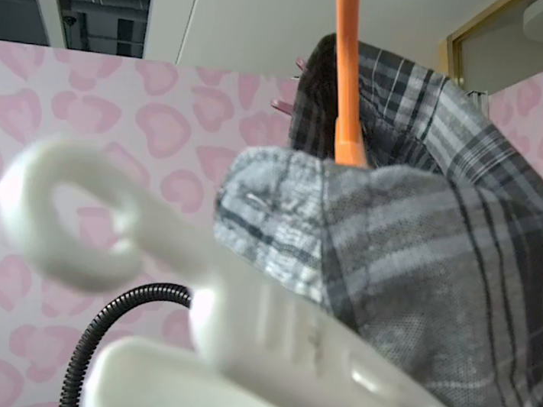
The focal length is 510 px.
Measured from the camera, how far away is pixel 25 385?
696mm

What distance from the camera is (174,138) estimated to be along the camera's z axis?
2.570 ft

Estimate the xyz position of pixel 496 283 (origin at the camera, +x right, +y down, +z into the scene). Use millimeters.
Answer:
(39, 13, 83)

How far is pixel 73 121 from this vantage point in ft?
2.467

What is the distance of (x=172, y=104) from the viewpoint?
78.9 centimetres

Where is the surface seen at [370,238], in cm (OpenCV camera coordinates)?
(1.7, 0.5, 8.3)

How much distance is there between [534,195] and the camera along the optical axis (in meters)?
0.098

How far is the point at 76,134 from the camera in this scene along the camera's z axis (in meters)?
0.751

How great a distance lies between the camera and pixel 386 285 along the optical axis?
80 mm

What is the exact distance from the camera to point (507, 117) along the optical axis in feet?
2.774

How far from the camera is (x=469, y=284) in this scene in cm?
8.1

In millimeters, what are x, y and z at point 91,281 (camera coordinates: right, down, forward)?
(-23, 10, 76)
